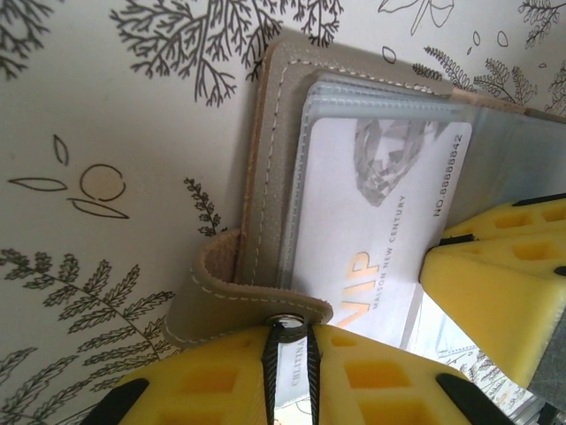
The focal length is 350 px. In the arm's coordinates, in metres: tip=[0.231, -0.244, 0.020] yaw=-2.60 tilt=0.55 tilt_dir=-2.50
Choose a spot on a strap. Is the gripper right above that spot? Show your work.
Strap: at (213, 307)
Going straight down, the gripper lands at: (292, 339)
Gap right in the image ≈ -0.020 m
Gap up in the image ≈ 0.020 m
Image right, in the arm's axes = (cos(yaw), sin(yaw)) = (cos(-2.60), sin(-2.60)) = (-0.857, -0.516)
Image up, in the arm's axes = (-sin(yaw), cos(yaw)) = (0.516, -0.857)
Move = gap right × image right + gap up × image up = -0.020 × (-0.857, -0.516) + 0.020 × (0.516, -0.857) = (0.027, -0.007) m
Goal = tip + move = (0.231, -0.244) + (0.027, -0.007) = (0.258, -0.251) m
Distance to move = √(0.027² + (-0.007)²) = 0.028 m
Lined up (within 0.02 m)? 0.028 ≥ 0.02, so no
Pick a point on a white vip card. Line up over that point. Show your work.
White vip card: at (382, 176)
Going straight down, the gripper lands at: (292, 339)
Gap right in the image ≈ 0.027 m
Gap up in the image ≈ 0.042 m
Image right, in the arm's axes = (cos(yaw), sin(yaw)) = (cos(-2.60), sin(-2.60)) = (-0.857, -0.516)
Image up, in the arm's axes = (-sin(yaw), cos(yaw)) = (0.516, -0.857)
Move = gap right × image right + gap up × image up = 0.027 × (-0.857, -0.516) + 0.042 × (0.516, -0.857) = (-0.001, -0.050) m
Goal = tip + move = (0.231, -0.244) + (-0.001, -0.050) = (0.230, -0.294) m
Distance to move = √((-0.001)² + (-0.050)²) = 0.050 m
Lined up before the move (within 0.02 m)? 0.050 ≥ 0.02, so no
